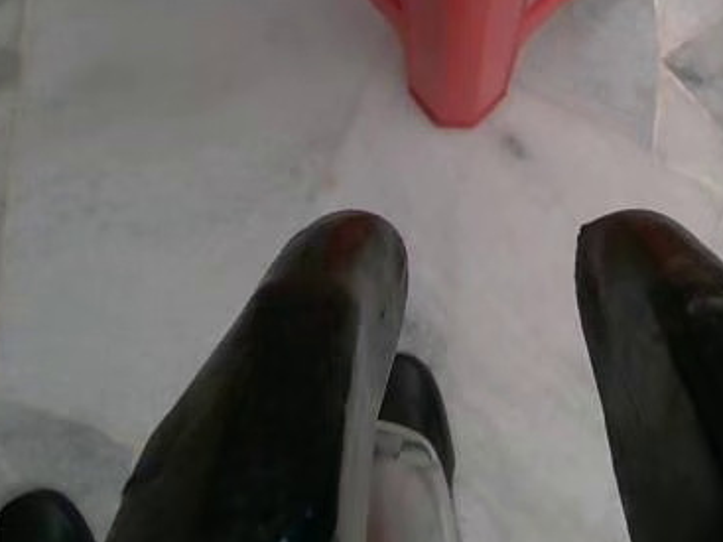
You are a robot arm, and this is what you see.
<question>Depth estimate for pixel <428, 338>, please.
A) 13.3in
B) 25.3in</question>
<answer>B)</answer>
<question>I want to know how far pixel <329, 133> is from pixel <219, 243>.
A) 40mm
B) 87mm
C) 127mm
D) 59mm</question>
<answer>C)</answer>
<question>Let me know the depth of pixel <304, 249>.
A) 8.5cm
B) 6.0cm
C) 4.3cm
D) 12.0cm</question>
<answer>A)</answer>
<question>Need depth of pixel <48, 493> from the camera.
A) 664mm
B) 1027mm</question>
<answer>A)</answer>
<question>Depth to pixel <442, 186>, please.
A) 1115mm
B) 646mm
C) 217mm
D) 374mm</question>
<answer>B)</answer>
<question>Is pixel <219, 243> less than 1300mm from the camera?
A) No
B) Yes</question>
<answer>B)</answer>
